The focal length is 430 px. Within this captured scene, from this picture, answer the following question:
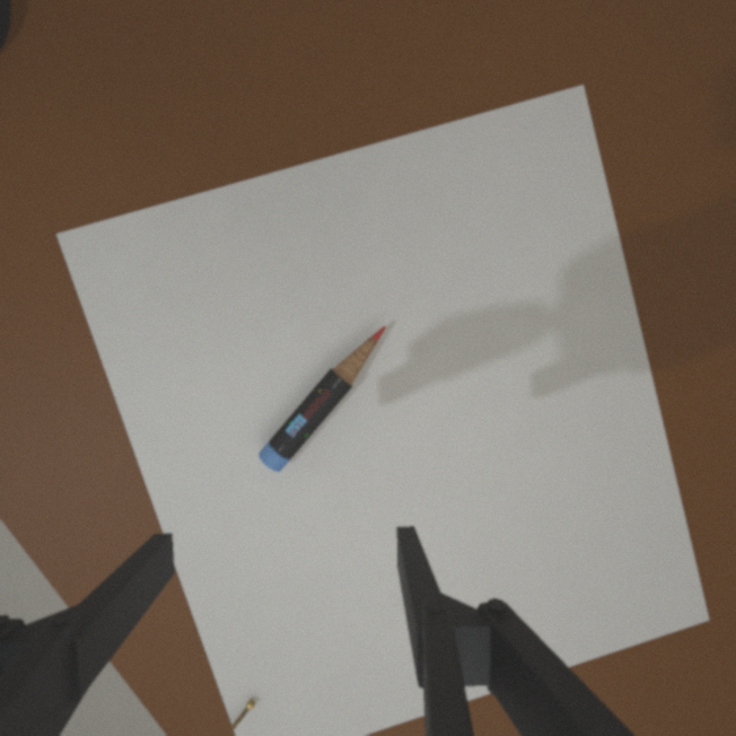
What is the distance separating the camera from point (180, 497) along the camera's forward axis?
270 mm

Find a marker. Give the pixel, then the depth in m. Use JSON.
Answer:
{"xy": [316, 406], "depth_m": 0.253}

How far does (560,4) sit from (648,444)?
0.923 ft

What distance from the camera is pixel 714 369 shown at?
0.29m

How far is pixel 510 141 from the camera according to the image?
26.6 centimetres

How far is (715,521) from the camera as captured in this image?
0.29m

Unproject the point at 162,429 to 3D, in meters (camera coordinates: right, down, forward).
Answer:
(-0.127, 0.038, 0.266)

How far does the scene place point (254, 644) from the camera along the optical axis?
28.1cm

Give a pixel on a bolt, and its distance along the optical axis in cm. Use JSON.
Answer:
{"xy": [245, 711], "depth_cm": 28.0}

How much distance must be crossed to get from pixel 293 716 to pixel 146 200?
1.123ft

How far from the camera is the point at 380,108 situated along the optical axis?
0.26 meters

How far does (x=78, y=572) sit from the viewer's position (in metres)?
0.27

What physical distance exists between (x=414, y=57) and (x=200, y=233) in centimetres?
16.6

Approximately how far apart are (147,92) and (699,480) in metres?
0.43

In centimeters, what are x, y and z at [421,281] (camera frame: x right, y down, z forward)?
(3.3, -5.4, 26.9)

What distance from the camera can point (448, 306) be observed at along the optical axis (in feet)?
0.89
